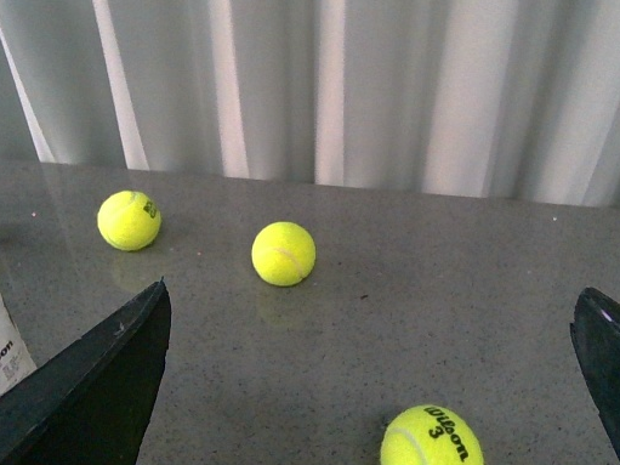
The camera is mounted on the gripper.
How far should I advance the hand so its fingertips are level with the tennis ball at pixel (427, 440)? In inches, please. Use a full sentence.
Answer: Looking down the gripper's axis, the fingertips are behind the tennis ball at pixel (427, 440) by 4.2 inches.
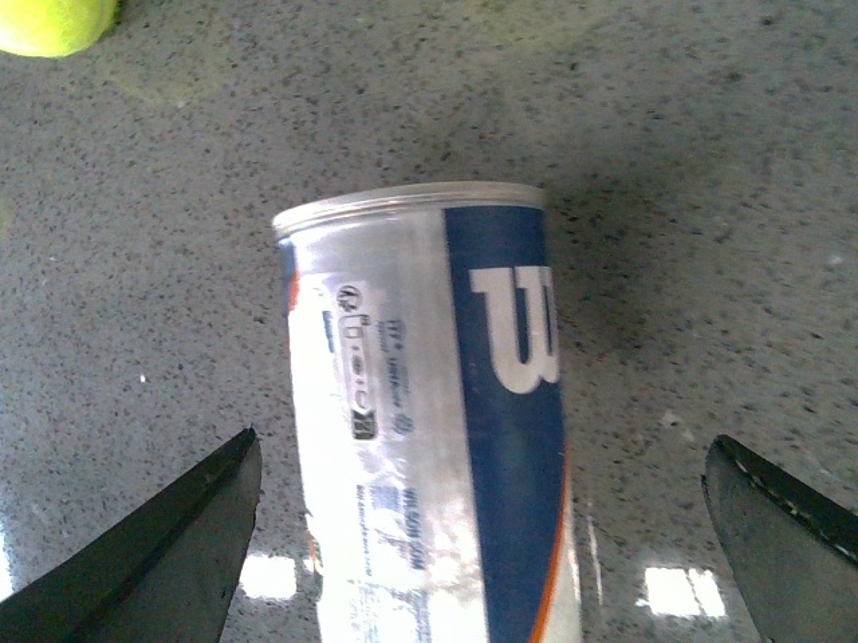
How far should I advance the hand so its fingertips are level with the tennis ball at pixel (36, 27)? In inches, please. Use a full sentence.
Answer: Looking down the gripper's axis, the fingertips are behind the tennis ball at pixel (36, 27) by 6.2 inches.
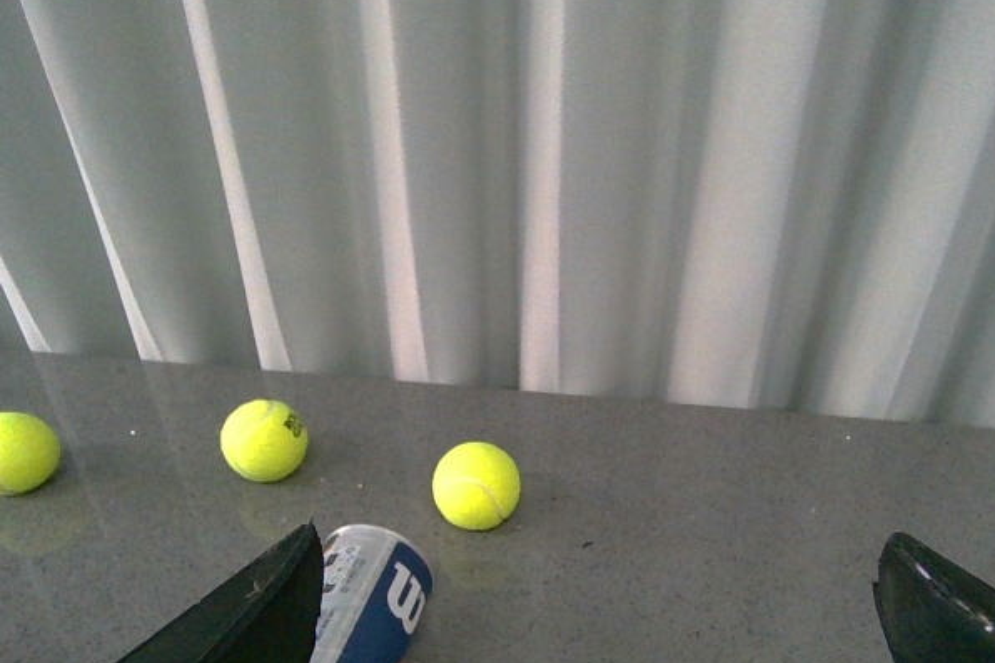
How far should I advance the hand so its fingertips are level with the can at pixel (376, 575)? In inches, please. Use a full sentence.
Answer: Looking down the gripper's axis, the fingertips are behind the can at pixel (376, 575) by 8.1 inches.
